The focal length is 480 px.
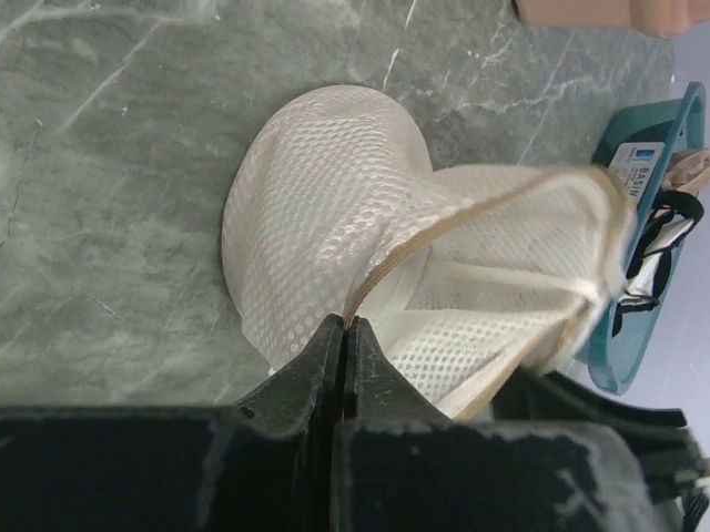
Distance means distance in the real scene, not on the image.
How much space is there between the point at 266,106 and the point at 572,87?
15.00 inches

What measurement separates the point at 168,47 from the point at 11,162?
73 mm

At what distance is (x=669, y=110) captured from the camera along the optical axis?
0.536 metres

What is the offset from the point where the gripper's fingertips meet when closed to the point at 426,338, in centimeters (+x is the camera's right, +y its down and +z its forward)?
(3.1, 1.2, 4.8)

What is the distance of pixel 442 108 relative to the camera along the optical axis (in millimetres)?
330

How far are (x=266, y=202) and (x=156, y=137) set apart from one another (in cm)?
5.1

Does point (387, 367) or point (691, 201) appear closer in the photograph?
point (387, 367)

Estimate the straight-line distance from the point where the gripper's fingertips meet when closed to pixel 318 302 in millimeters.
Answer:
25

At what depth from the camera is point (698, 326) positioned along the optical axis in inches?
26.86

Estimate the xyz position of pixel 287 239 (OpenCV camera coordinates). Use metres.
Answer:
(-0.027, -0.010, 0.193)

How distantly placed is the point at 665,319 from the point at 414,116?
0.618 m

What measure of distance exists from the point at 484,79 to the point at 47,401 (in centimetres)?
33.9

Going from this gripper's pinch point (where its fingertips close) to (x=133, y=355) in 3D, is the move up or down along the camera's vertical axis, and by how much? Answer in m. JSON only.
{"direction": "down", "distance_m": 0.020}

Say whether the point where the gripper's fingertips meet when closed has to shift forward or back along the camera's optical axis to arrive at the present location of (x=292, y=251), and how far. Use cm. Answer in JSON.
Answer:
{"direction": "forward", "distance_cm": 4.0}

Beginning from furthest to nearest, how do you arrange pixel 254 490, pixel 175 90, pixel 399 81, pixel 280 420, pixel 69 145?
pixel 399 81 > pixel 175 90 > pixel 69 145 > pixel 280 420 > pixel 254 490

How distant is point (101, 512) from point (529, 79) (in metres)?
0.453

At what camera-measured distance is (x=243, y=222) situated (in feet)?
0.712

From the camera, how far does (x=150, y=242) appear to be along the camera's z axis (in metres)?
0.204

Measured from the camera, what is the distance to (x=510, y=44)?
378 mm

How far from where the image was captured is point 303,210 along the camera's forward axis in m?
0.196

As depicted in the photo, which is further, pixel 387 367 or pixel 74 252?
pixel 74 252

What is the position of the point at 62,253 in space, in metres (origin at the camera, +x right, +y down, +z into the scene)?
(-0.109, -0.005, 0.181)

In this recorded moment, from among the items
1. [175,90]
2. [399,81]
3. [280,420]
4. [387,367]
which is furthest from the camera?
[399,81]

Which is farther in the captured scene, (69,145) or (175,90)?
(175,90)

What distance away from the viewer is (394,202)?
0.184m

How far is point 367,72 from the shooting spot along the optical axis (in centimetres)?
27.4

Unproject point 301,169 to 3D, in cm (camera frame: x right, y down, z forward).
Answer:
(-2.3, -4.2, 20.8)
